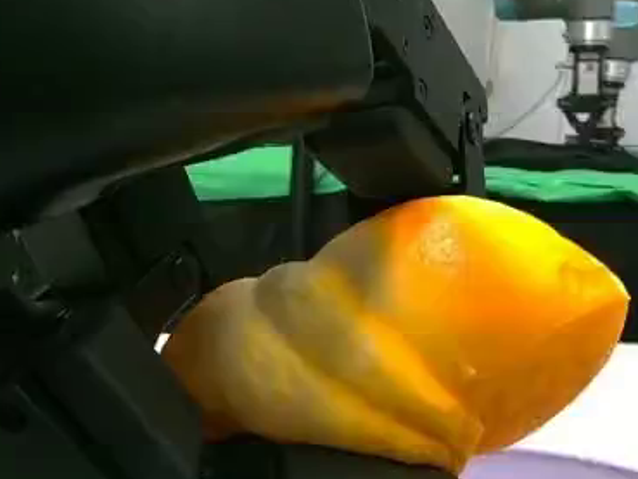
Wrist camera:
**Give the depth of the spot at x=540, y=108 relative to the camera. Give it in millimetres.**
1835 millimetres

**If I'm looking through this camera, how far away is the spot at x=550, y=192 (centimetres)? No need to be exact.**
66 centimetres

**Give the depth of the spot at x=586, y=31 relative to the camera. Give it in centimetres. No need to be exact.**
105 centimetres

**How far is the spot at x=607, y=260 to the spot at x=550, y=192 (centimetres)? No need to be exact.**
9 centimetres

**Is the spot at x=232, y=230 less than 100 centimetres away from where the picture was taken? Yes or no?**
yes

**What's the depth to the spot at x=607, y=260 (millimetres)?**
656 millimetres

